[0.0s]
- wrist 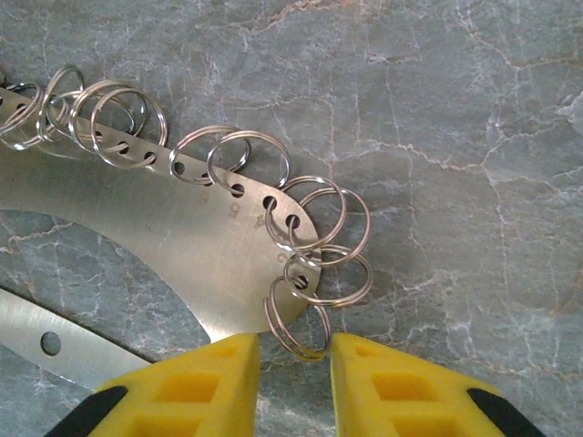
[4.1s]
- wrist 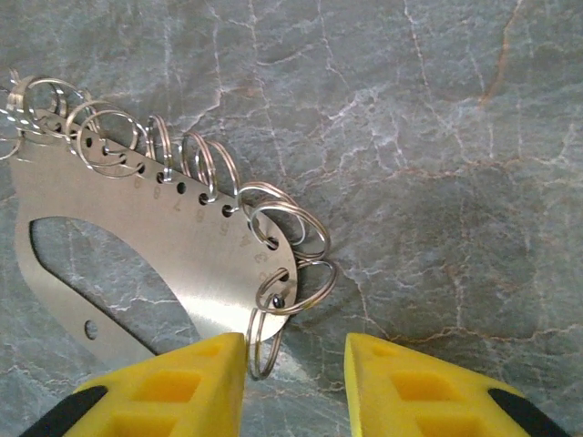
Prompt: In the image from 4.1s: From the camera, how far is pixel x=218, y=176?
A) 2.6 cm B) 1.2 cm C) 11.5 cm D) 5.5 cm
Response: C

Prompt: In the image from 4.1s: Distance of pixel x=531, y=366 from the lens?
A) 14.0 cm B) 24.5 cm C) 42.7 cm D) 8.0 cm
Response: D

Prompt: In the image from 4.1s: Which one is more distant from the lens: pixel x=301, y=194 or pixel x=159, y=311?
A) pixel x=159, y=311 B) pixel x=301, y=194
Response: A

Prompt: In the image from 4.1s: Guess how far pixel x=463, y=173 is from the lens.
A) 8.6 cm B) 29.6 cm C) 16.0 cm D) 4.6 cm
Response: A

